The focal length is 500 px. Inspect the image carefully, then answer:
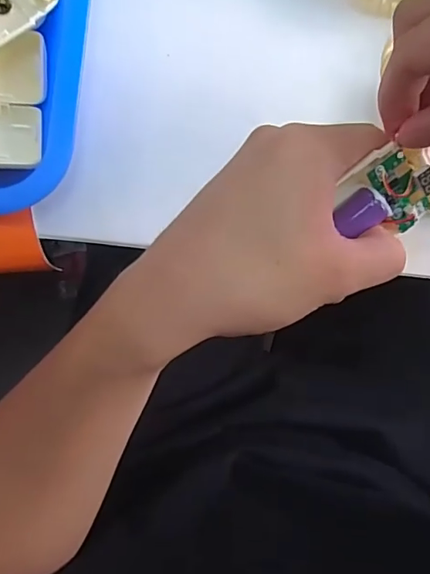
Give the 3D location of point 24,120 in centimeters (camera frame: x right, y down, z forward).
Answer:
(-11.8, -10.5, 32.1)

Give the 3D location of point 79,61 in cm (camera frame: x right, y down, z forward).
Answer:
(-8.0, -13.6, 30.2)

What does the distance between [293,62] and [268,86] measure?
0.083 feet

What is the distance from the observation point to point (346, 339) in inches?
21.18

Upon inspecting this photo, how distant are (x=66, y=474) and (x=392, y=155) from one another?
21.5 centimetres

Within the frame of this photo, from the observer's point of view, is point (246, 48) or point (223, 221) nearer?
point (223, 221)

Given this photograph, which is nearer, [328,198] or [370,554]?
[328,198]

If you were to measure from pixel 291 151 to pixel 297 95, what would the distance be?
0.594 ft

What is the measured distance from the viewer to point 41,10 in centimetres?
30.3

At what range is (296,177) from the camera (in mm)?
195

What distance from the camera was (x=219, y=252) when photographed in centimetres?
20.0

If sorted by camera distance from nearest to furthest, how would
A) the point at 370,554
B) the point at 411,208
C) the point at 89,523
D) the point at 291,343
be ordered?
the point at 411,208 < the point at 370,554 < the point at 89,523 < the point at 291,343

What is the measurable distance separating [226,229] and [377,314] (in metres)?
0.375

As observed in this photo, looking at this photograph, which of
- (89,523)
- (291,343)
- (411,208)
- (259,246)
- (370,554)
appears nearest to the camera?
(259,246)

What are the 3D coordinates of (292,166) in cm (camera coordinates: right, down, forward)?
(3.2, -4.9, 19.7)

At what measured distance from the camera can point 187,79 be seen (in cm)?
35.0

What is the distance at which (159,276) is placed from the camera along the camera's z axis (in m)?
0.208

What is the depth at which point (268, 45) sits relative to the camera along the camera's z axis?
348mm

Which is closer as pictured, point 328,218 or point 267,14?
point 328,218

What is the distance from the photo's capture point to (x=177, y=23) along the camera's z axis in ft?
1.113

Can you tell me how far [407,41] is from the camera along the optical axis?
18.0cm

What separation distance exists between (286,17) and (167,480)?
350 millimetres

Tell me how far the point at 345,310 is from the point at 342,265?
0.351m
